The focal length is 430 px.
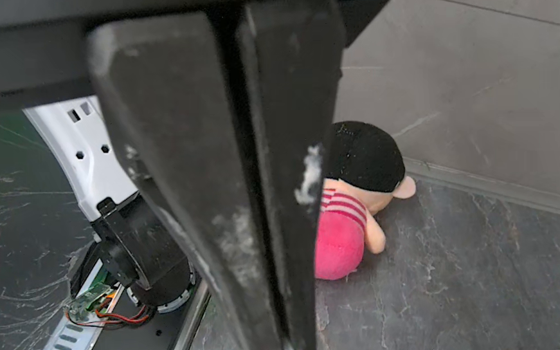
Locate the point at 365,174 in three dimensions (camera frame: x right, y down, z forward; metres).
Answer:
(0.092, 0.001, 0.468)

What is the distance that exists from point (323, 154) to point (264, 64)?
0.020 metres

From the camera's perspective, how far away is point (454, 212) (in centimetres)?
53.3

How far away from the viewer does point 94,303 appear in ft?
1.443

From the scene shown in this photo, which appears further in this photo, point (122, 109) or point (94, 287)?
point (94, 287)

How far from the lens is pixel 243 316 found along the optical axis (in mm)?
88

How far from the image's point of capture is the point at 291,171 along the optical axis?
0.087m

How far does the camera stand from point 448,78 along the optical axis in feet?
1.830

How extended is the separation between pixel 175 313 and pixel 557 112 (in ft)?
1.665

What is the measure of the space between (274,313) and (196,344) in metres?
0.361

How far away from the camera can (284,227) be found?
0.088 metres

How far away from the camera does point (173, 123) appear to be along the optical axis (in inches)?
3.09

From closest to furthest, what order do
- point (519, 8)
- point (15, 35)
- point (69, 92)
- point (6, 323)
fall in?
point (15, 35) → point (69, 92) → point (6, 323) → point (519, 8)

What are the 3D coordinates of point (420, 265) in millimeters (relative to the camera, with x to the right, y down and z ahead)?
(160, 98, 481)

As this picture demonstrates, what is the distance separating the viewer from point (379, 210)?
0.495 m

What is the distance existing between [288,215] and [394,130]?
1.881 ft

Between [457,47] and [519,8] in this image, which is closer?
[519,8]

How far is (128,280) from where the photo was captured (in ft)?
1.164

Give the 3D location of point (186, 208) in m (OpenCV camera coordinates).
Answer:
(-0.018, 0.006, 0.081)

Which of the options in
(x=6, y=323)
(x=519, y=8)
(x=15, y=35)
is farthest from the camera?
(x=519, y=8)

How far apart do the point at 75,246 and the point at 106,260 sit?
0.503ft

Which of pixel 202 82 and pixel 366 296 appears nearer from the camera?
pixel 202 82

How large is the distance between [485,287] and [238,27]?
0.470 metres
